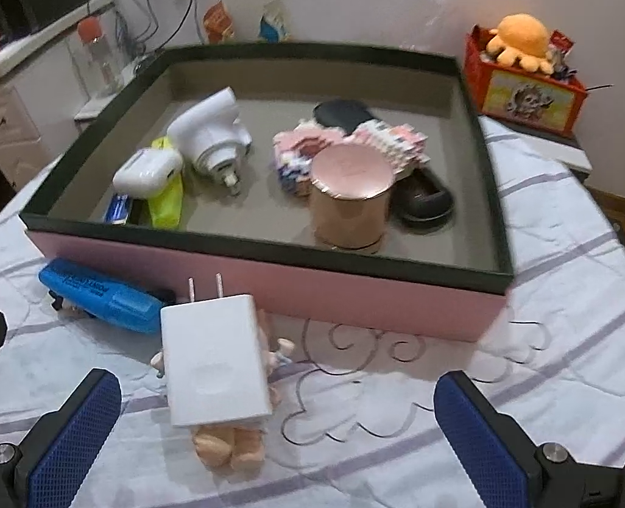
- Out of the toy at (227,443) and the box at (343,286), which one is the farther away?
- the box
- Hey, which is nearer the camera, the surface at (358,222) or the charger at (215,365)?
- the charger at (215,365)
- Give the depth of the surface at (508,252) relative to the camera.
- 0.156 m
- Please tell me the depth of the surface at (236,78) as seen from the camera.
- 0.333 m
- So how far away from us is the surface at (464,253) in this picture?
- 0.225 m
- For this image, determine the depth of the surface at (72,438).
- 0.070 m
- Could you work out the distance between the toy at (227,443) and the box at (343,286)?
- 0.086 m
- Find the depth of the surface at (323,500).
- 0.145 m
